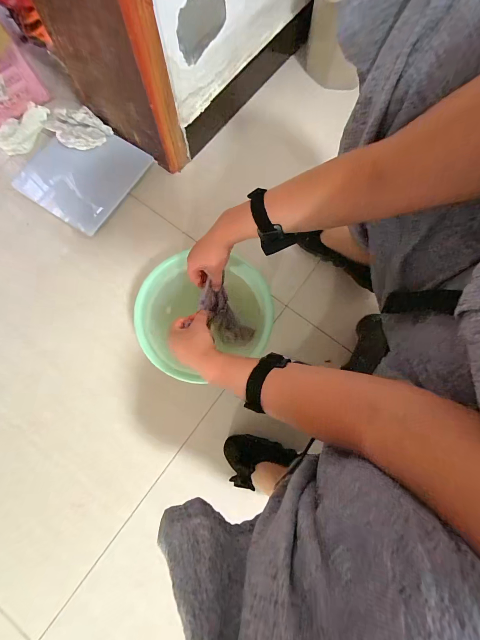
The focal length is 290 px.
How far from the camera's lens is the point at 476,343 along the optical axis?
0.693 feet

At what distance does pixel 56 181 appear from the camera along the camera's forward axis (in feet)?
2.271

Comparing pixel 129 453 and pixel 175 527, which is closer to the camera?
pixel 175 527

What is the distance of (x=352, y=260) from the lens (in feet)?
2.007

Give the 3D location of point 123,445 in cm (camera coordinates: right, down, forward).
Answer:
(-25.1, 26.7, 61.5)

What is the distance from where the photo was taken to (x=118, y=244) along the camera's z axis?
2.231ft

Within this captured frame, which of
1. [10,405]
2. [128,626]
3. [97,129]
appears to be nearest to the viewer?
[128,626]

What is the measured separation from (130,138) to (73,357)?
0.547m

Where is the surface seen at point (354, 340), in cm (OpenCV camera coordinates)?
(25.5, 4.3, 65.4)

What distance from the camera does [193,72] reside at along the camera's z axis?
1.895 feet

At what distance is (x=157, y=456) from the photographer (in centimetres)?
60.3

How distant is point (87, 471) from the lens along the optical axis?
60.0 cm

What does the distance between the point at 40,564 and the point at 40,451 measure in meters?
0.200

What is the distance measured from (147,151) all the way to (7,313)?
51.3 cm

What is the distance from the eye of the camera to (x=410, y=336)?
0.366m

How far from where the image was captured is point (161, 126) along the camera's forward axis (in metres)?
0.597

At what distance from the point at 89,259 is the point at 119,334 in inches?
7.95

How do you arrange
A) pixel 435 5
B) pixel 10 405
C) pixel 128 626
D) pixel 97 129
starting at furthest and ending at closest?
pixel 97 129 → pixel 10 405 → pixel 128 626 → pixel 435 5

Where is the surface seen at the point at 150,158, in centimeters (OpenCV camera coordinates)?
(-22.7, -40.9, 71.4)

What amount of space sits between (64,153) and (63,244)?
0.742 feet

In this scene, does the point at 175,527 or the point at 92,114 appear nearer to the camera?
the point at 175,527

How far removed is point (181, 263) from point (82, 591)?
24.77 inches

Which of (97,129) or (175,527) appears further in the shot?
(97,129)
